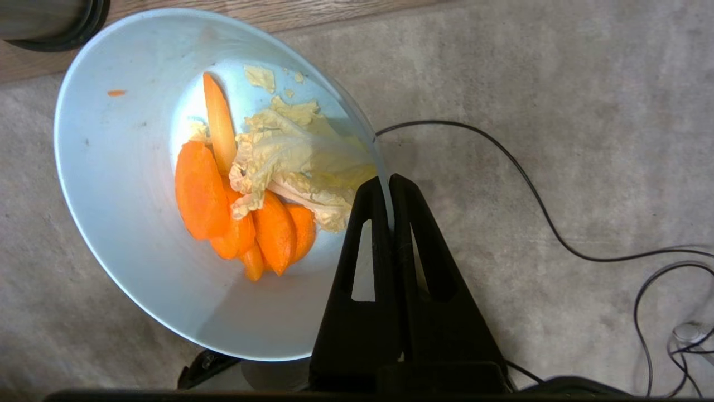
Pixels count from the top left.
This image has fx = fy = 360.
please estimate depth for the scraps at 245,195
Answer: 13.4 centimeters
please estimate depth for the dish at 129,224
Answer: 13.8 centimeters
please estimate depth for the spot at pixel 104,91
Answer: 11.4 centimeters
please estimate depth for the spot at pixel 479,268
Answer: 75.5 centimeters
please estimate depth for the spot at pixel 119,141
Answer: 13.0 centimeters
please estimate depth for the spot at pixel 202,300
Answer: 14.6 centimeters
